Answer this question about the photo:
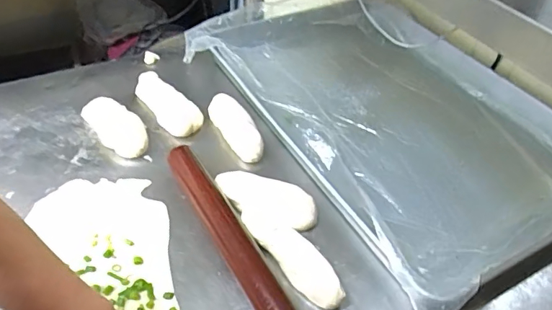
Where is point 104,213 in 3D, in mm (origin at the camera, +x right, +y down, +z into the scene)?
(-219, 75, 582)

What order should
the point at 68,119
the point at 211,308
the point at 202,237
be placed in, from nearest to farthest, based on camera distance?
the point at 211,308, the point at 202,237, the point at 68,119

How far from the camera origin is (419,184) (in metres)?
0.637

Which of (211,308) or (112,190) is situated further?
(112,190)

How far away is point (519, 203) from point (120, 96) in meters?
0.622

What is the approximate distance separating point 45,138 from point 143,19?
1.313 metres

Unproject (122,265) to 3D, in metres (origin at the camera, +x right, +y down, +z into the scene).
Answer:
(-0.176, 0.127, 0.525)

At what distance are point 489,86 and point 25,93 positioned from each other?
2.587ft

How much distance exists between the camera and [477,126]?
0.748 meters

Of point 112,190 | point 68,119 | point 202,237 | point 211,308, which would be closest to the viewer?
point 211,308

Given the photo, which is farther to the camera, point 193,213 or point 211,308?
point 193,213

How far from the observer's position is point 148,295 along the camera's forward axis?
0.497 metres

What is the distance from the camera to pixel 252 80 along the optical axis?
72.3 centimetres

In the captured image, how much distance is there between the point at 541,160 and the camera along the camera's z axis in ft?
2.236

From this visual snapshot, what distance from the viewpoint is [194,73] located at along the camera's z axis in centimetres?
84.1

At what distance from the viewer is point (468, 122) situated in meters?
0.755

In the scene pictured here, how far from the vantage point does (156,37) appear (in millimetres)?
1839

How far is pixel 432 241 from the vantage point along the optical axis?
55.5cm

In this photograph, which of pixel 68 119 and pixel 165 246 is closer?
pixel 165 246

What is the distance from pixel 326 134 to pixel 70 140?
380 mm

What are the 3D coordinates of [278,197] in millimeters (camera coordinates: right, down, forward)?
(3, 54, 579)

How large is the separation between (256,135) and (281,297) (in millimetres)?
256

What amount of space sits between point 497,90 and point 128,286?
65.1 centimetres
